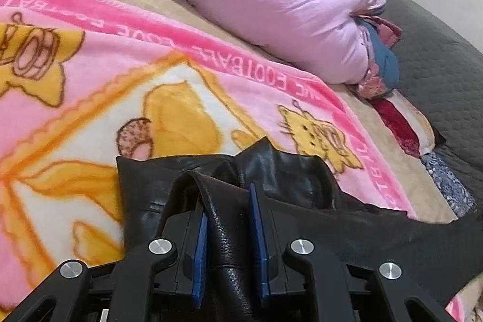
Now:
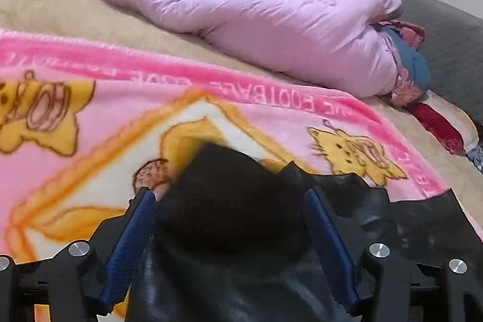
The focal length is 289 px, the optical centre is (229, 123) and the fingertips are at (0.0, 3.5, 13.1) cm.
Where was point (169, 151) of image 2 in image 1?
[151, 112]
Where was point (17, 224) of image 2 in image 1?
[3, 177]
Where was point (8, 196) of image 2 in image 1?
out of view
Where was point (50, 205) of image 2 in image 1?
[37, 157]
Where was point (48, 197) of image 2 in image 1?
[35, 149]
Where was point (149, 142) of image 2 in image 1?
[133, 101]
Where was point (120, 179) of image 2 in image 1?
[104, 135]
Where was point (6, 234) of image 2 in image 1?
out of view
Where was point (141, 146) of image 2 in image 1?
[125, 103]
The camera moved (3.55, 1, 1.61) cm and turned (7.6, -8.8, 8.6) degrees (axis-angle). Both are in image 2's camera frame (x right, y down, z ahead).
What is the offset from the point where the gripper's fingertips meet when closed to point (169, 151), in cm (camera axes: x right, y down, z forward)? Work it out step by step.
In image 1: (151, 112)
Lens distortion: small
Without the rotation = (151, 112) rotated by (-7.6, 8.8, -8.6) degrees = (199, 158)
Parallax in x = 199 − 169 = 30 px
Pixels from centre = 199 − 229 = -30 px
Depth = (focal length × move right − pixels from centre × move ahead) ÷ parallax = (289 × 3.55 − (-30) × 1.61) ÷ 30 = (1025.95 − (-48.3)) ÷ 30 = 1074.25 ÷ 30 = 35.8 cm
Right of the camera ≈ -7.6 cm
Down from the camera ≈ 3.7 cm
Offset = (right, down, depth) − fingertips = (-7.6, 3.7, 35.8) − (0.0, 3.5, 13.1) = (-7.6, 0.2, 22.7) cm
Between the fingers? no
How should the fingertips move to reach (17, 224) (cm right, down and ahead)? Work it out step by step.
In image 1: (3, 177)
Lens distortion: too large to triangulate
Estimated depth ≈ 19.8 cm
Right of the camera ≈ -19.3 cm
Down from the camera ≈ 9.3 cm
Offset = (right, down, depth) − fingertips = (-19.3, 9.3, 19.8) − (0.0, 3.5, 13.1) = (-19.3, 5.8, 6.7) cm
Between the fingers? no
